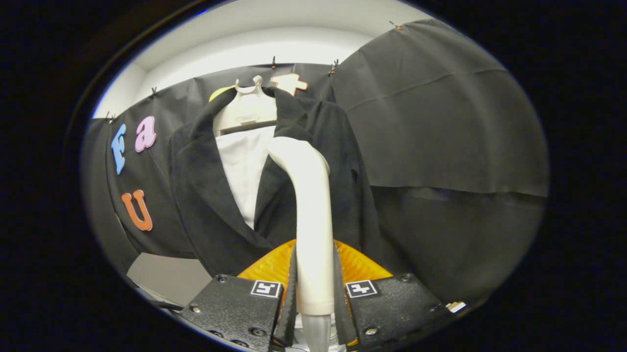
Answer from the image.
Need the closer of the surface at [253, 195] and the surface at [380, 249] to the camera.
the surface at [253, 195]
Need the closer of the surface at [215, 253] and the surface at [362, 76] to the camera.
the surface at [215, 253]
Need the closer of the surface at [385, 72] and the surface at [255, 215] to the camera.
the surface at [255, 215]
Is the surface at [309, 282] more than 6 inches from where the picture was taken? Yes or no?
no
